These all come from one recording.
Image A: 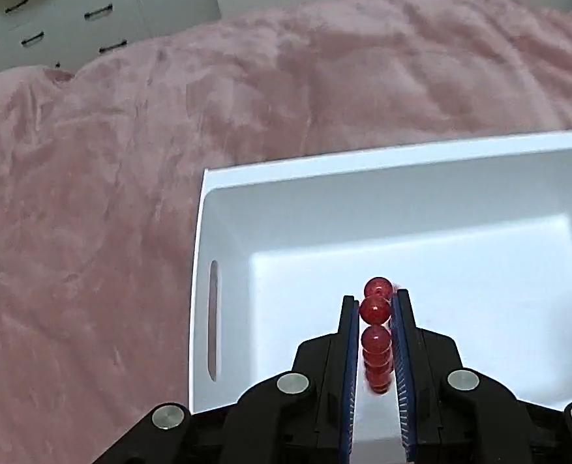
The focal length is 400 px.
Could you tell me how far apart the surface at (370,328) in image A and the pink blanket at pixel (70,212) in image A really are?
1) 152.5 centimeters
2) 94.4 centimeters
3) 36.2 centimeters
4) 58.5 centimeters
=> 3
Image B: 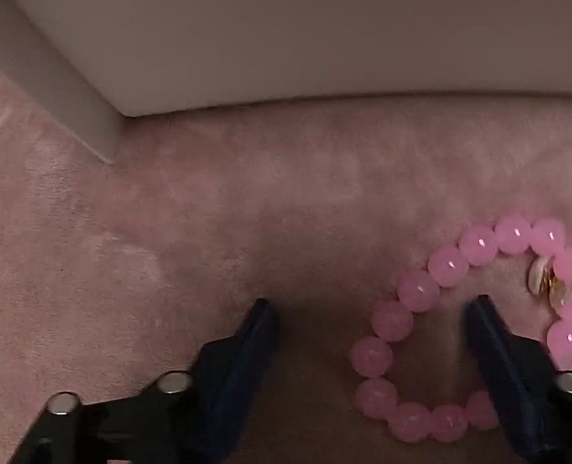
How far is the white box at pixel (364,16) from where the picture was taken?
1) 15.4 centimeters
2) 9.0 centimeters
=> 2
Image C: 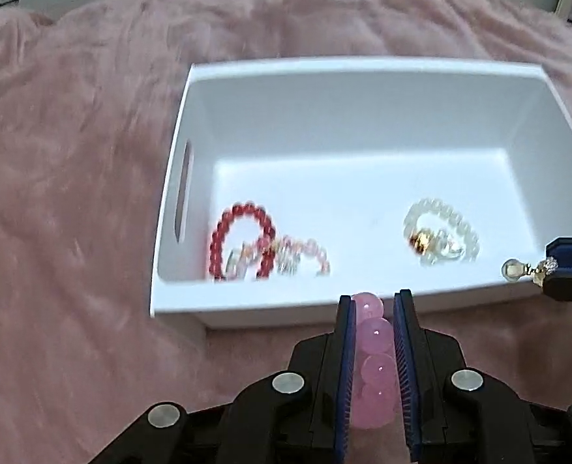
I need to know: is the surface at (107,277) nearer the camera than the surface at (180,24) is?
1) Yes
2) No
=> 1
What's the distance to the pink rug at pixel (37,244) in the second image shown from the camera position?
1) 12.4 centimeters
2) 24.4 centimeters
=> 1
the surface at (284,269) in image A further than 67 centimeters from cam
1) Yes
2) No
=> 2
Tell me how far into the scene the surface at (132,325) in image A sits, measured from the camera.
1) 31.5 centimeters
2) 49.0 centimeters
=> 1
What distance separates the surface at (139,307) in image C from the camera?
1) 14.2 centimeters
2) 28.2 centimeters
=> 2
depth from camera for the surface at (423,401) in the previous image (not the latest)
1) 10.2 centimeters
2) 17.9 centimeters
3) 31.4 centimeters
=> 1
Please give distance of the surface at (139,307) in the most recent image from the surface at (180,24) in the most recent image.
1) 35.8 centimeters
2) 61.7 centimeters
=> 1
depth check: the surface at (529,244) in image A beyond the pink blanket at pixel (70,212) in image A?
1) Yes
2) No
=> 2
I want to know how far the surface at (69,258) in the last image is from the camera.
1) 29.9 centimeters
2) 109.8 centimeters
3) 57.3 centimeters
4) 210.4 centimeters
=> 1
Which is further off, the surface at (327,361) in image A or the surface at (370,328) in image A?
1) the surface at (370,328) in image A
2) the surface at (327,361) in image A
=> 1
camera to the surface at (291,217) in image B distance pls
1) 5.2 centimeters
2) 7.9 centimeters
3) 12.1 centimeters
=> 3
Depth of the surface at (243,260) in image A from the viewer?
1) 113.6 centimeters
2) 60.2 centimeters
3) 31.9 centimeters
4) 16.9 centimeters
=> 3
